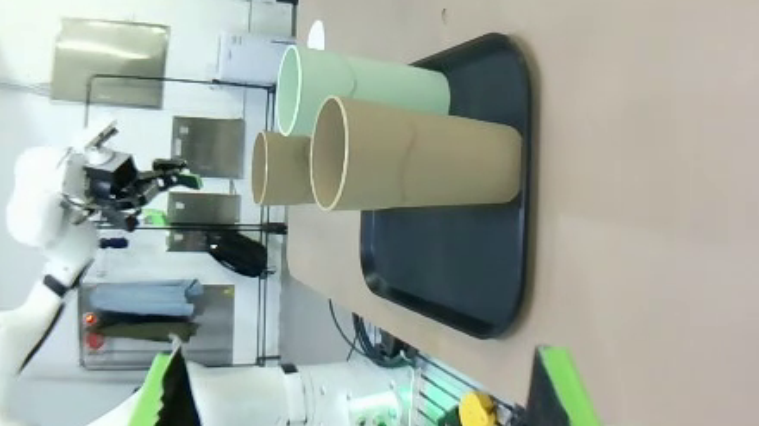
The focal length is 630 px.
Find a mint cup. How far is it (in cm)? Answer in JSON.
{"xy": [313, 78], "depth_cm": 54.5}
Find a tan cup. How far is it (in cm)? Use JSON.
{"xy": [376, 156], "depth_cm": 43.1}
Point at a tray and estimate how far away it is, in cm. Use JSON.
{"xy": [454, 264], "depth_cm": 59.4}
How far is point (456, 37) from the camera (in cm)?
60.5
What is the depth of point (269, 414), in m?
0.937
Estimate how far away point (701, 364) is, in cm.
31.4
